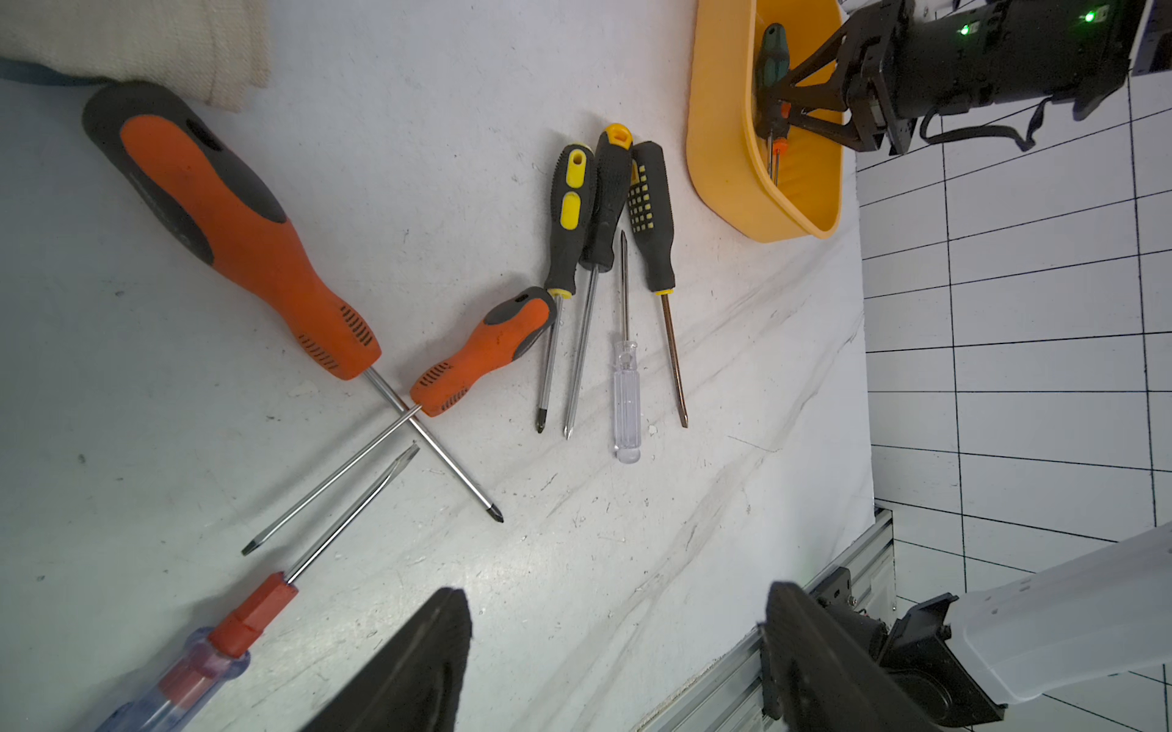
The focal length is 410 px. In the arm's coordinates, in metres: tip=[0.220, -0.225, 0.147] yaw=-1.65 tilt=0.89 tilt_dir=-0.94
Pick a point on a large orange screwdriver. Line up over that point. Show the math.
Large orange screwdriver: at (234, 233)
Spot straight below the gripper: (603, 598)
Offset right in the image ≈ -0.065 m
Offset up in the image ≈ 0.093 m
Image right, in the arm's axes = (cos(yaw), sin(yaw)) = (cos(-1.65), sin(-1.65)) = (-0.079, -0.997)
Image up, in the arm's axes = (-sin(yaw), cos(yaw)) = (0.997, -0.079)
Move = offset right × image right + offset up × image up = -0.065 × (-0.079, -0.997) + 0.093 × (0.997, -0.079) = (0.098, 0.057) m
Goal = tip + move = (0.220, -0.225) + (0.098, 0.057) = (0.318, -0.168) m
Distance to move = √(0.098² + 0.057²) = 0.113 m
Lined up to begin with (within 0.02 m)? 0.113 ≥ 0.02, so no
